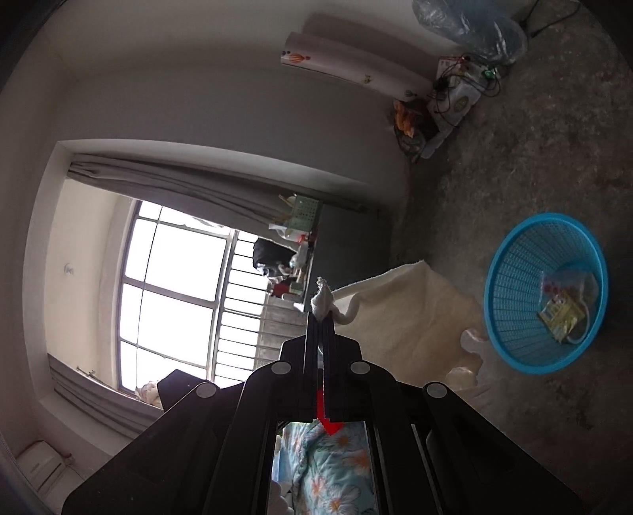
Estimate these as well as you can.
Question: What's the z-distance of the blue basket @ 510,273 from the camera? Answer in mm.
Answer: It's 371 mm away.

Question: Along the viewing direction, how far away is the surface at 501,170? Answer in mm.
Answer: It's 575 mm away.

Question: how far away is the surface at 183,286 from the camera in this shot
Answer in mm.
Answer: Somewhere near 2384 mm.

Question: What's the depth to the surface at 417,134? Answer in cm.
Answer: Roughly 83.1 cm from the viewpoint.

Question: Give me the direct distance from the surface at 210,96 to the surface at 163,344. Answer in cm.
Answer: Straight line: 255.3 cm.

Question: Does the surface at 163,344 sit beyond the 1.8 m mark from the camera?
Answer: yes

